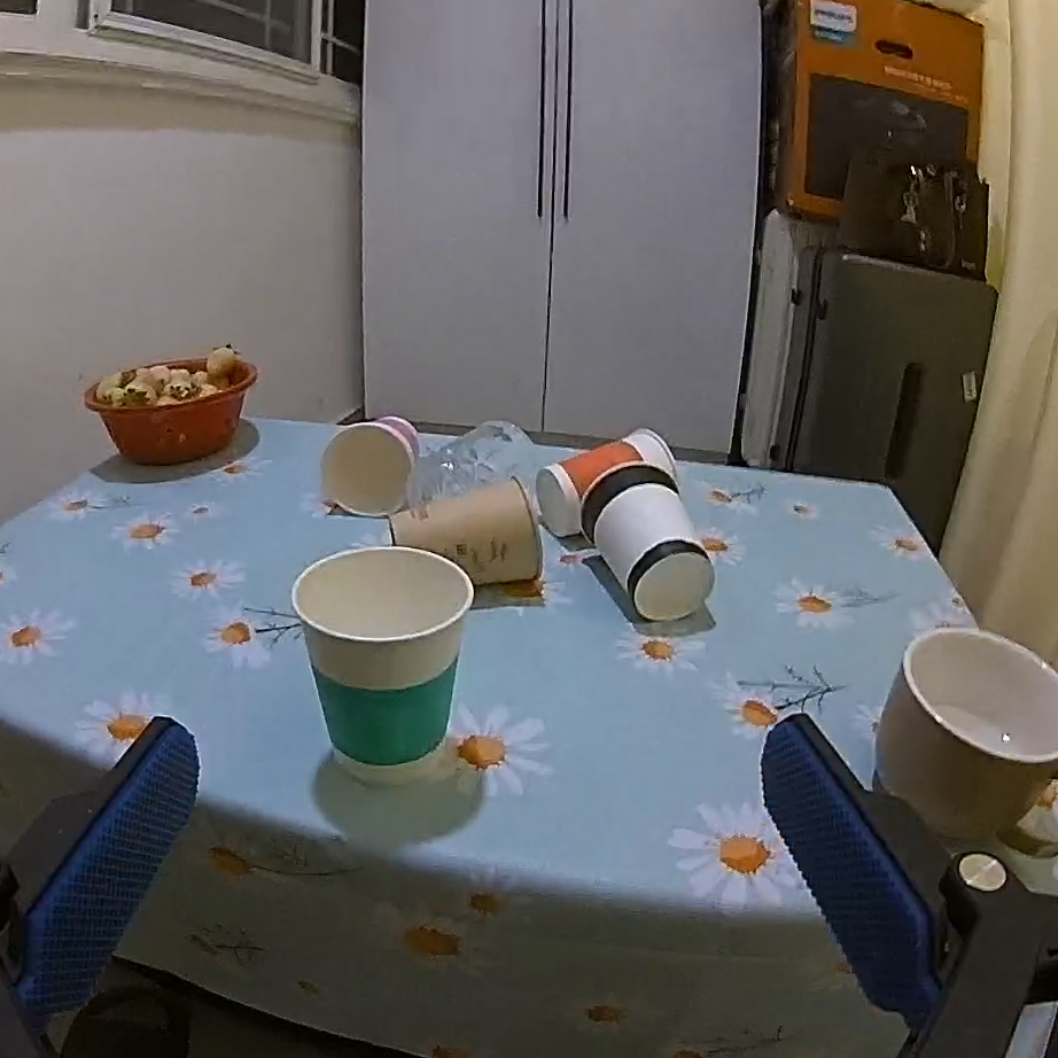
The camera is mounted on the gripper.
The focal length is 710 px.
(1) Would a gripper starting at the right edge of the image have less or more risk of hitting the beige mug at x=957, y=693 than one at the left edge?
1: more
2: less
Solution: 1: more
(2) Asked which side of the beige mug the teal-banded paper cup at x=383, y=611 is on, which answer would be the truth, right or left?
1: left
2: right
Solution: 1: left
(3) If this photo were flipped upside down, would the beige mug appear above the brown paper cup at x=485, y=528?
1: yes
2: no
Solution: 1: yes
